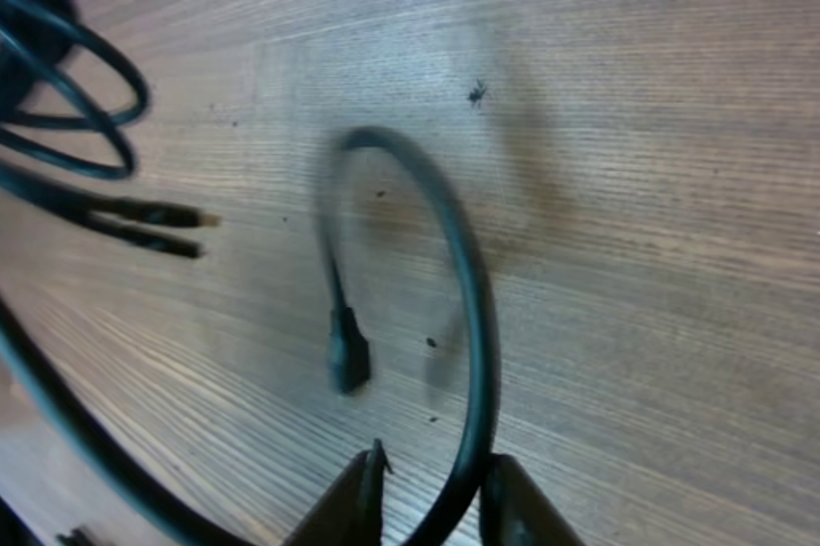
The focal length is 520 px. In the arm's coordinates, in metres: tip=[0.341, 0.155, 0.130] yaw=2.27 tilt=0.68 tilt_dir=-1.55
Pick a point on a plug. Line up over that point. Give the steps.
Plug: at (349, 345)
Spot straight below the gripper: (621, 366)
Offset right in the image: about -0.147 m
Offset up in the image: about -0.003 m
Image right, in the arm's axes = (cos(yaw), sin(yaw)) = (cos(2.27), sin(2.27)) = (-0.644, 0.765)
Image up, in the arm's axes = (-sin(yaw), cos(yaw)) = (-0.765, -0.644)
Move = offset right * image right + offset up * image up = -0.147 * (-0.644, 0.765) + (-0.003) * (-0.765, -0.644) = (0.097, -0.111) m
Goal = tip + move = (0.341, 0.155) + (0.097, -0.111) = (0.438, 0.044) m
Length of the move = sqrt(0.097^2 + (-0.111)^2) = 0.147 m
Lined up already (within 0.02 m)? 0.147 >= 0.02, so no
